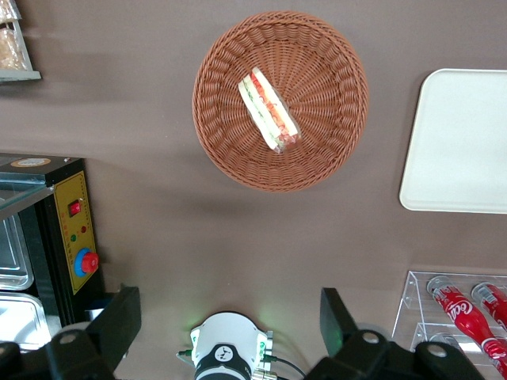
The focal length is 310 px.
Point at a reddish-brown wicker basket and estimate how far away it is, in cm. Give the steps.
Pixel: (229, 158)
Endpoints: (192, 101), (367, 101)
Size in the image = 367 − 192 = 175 px
Physical size ≈ 28.9 cm
Depth = focal length × physical size ÷ size in the image = 310 × 28.9 ÷ 175 = 51.2 cm
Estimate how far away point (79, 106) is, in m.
0.580
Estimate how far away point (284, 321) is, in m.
0.745
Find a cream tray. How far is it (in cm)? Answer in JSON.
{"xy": [460, 143], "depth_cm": 57.3}
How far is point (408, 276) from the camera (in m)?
0.681
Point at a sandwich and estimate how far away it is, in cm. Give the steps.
Pixel: (268, 112)
Endpoints: (252, 119), (281, 101)
Size in the image = √((281 − 252)² + (119 − 101)²) = 34 px
Physical size ≈ 5.4 cm
Depth = focal length × physical size ÷ size in the image = 310 × 5.4 ÷ 34 = 49.2 cm
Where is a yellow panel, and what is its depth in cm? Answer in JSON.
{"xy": [74, 229], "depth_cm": 59.0}
